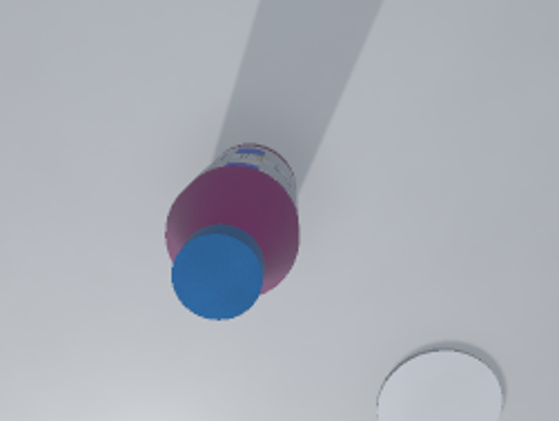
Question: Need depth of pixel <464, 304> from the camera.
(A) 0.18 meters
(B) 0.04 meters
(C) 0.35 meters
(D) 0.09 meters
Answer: C

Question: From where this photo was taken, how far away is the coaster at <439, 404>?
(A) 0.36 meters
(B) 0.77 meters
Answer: A

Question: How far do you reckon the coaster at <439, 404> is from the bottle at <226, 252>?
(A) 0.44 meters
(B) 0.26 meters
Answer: B

